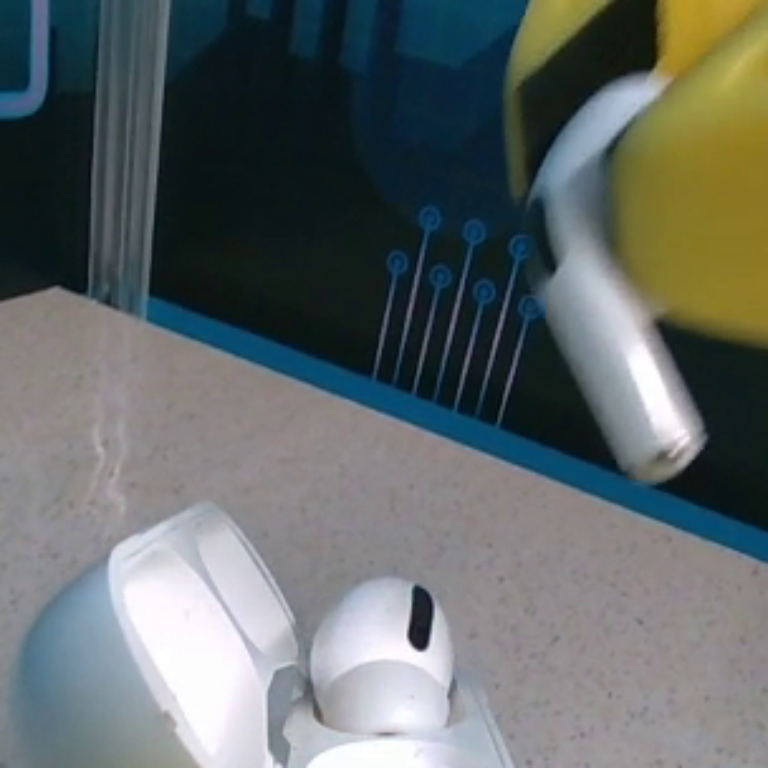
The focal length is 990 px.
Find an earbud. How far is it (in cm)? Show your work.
Location: (380, 648)
Endpoints: (312, 656), (453, 656)
Apparent size = 453 - 312 = 141 px
Actual size ≈ 1.3 cm
Depth = focal length × actual size / apparent size = 990 × 1.3 / 141 = 9.1 cm
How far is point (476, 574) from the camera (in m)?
0.552
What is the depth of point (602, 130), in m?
0.078
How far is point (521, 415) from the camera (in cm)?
74.3
